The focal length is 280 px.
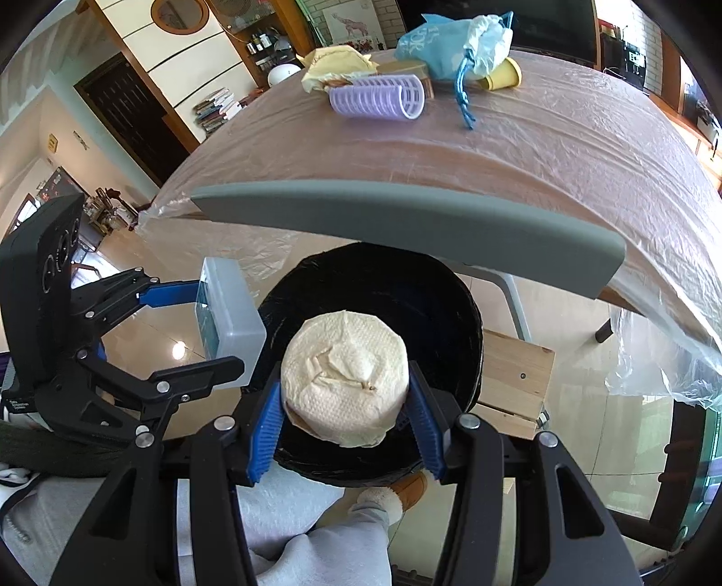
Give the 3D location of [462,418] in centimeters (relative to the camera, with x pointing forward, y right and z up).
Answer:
(7.5, 3.5, -3.6)

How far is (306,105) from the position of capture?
272mm

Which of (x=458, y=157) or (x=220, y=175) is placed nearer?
(x=458, y=157)

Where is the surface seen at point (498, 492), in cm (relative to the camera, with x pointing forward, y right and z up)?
(4.7, 3.5, -4.4)

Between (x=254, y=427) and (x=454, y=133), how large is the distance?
20.5 cm

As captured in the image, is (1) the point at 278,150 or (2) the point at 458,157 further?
(1) the point at 278,150

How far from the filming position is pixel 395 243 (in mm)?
147

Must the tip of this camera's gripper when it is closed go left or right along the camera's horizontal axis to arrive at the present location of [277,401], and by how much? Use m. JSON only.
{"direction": "left", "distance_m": 0.027}

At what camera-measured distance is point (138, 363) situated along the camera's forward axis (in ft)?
4.645

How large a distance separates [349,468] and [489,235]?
207 millimetres

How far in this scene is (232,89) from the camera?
152.7 cm

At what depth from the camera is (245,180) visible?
21.5 centimetres

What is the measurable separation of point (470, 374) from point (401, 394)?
0.134m

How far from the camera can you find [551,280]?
10.5 centimetres

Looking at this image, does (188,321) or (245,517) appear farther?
(188,321)

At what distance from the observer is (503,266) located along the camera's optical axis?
0.117 m

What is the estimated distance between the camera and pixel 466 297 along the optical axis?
22.2 cm

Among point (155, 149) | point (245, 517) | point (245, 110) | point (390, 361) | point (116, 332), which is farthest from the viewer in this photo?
point (155, 149)

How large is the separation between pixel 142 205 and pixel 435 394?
3.734m

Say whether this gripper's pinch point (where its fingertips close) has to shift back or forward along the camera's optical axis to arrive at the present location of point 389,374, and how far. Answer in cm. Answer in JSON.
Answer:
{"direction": "back", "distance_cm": 3.2}

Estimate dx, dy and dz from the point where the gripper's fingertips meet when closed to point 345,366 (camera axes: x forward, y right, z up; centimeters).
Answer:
(-3.0, -0.2, 1.4)

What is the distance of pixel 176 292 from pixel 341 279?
18.1 centimetres

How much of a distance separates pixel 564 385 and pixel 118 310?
3.475 feet

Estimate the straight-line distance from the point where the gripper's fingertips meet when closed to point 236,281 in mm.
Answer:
91

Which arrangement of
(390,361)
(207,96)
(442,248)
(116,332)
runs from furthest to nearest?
(116,332) > (207,96) > (442,248) > (390,361)

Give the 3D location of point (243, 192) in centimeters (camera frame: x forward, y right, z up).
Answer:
(17.3, -7.3, 7.8)

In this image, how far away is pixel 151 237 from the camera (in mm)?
338
